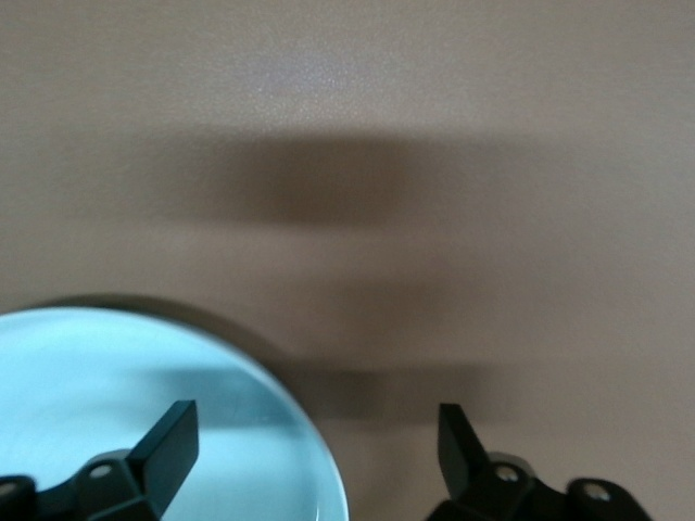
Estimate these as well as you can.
**Question:** How far is the point at 30,460 from me, looking through this camera? A rough figure will do.
**Answer:** From the lens, the point at 30,460 is about 167 millimeters away.

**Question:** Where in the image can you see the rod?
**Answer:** I'd need a view that shows the rod, and this one doesn't.

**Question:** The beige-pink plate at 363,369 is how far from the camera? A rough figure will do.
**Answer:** I don't see the beige-pink plate anywhere in the frame.

**Question:** Give a pixel on a plate, and its distance along the optical axis in mm.
**Answer:** 130,411, 163 millimeters

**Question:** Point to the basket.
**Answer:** I can't tell, because I don't see any basket.

